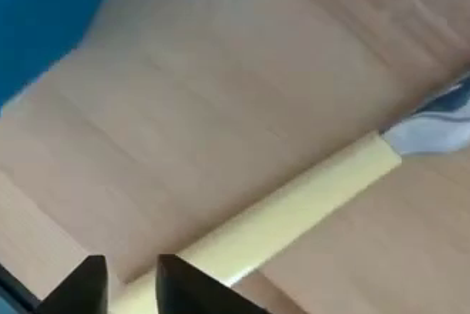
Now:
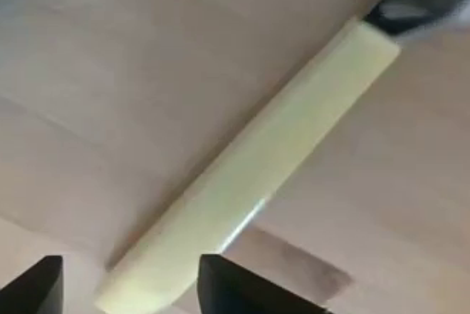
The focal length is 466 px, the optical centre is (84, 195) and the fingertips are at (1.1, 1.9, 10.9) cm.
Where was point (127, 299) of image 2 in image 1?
[138, 309]
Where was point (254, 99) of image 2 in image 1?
[289, 170]
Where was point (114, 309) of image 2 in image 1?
out of view
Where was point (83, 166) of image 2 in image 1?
[135, 191]
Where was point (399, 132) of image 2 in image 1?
[388, 222]
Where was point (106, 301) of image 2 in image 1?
[118, 309]
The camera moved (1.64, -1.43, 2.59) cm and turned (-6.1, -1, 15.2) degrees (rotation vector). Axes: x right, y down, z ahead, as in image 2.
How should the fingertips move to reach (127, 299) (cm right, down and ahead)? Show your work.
Same point in image 1: (138, 309)
Lens distortion: small
Corrected for the turn = (138, 309) rotated by (6.1, 1, -15.2) degrees = (166, 240)
Shift in y = 240 - 299 = -59 px
Pixels from centre = 240 - 195 = 45 px
Depth = (focal length * move down - pixels from centre * move ahead) / shift = (466 * (-1.43) - 45 * 2.59) / (-59) = (-666.38 - 116.55) / (-59) = -782.93 / (-59) = 13.3 cm
Right of the camera = (x - centre x) * depth / focal length = (127 - 84) * 13.3 / 466 = 1.2 cm
Down from the camera = (y - centre y) * depth / focal length = (299 - 195) * 13.3 / 466 = 3.0 cm
Offset = (right, down, depth) - fingertips = (1.2, 3.0, 13.3) - (1.1, 1.9, 10.9) = (0.1, 1.1, 2.4) cm
Would the fingertips close on that exact spot? no
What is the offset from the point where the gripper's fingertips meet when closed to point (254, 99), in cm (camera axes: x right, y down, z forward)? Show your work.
Same point in image 1: (289, 170)
Lens distortion: small
Corrected for the turn = (289, 170) rotated by (6.1, 1, -15.2) degrees = (282, 64)
Shift in y = 64 - 99 = -35 px
Pixels from centre = 64 - 195 = -131 px
Depth = (focal length * move down - pixels from centre * move ahead) / shift = (466 * (-1.43) - (-131) * 2.59) / (-35) = (-666.38 - (-339.29)) / (-35) = -327.09 / (-35) = 9.3 cm
Right of the camera = (x - centre x) * depth / focal length = (254 - 84) * 9.3 / 466 = 3.4 cm
Down from the camera = (y - centre y) * depth / focal length = (99 - 195) * 9.3 / 466 = -1.9 cm
Offset = (right, down, depth) - fingertips = (3.4, -1.9, 9.3) - (1.1, 1.9, 10.9) = (2.3, -3.8, -1.6) cm
Would the fingertips close on that exact spot? no
